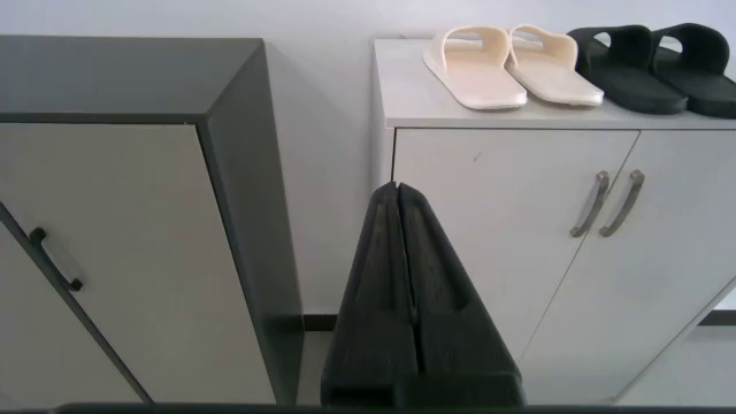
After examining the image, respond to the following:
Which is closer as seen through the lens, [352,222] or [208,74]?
[208,74]

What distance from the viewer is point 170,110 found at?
0.249 metres

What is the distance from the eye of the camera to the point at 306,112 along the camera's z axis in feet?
1.521

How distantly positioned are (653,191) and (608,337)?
21.8 cm

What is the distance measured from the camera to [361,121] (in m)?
0.471

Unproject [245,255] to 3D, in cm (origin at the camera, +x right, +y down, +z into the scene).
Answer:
(-11.2, 4.3, 34.5)

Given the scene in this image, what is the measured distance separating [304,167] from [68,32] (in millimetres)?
290

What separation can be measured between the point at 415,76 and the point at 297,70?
0.571 feet

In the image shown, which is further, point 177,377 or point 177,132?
point 177,377

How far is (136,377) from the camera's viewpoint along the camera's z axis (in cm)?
47.2

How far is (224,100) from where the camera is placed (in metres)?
0.281

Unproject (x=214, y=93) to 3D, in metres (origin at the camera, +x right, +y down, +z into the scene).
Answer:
(-0.112, -0.085, 0.275)

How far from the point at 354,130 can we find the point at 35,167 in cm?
31.5

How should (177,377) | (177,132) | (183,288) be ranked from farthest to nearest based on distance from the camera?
(177,377), (183,288), (177,132)

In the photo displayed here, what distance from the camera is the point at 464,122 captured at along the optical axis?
25.8 cm

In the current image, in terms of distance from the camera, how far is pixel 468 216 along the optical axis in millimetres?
311

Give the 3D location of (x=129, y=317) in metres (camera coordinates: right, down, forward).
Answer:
(-0.248, 0.114, 0.388)

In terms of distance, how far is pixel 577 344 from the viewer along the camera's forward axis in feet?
1.459

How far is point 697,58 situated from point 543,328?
29.0 cm

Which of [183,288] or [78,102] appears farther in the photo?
[183,288]

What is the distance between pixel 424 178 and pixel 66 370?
1.647 feet

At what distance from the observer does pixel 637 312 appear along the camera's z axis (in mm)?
406

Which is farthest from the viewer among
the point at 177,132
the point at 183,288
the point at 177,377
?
the point at 177,377
